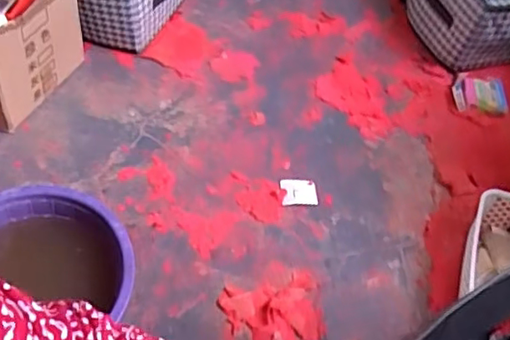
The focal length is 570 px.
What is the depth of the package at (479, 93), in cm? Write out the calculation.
Endpoints: (451, 93), (506, 97)
Actual size ≈ 11.7 cm
Apparent size = sqrt((506 - 451)^2 + (97 - 93)^2) = 55 px
Distance from the camera = focal length * actual size / apparent size = 570 * 11.7 / 55 = 121.3 cm
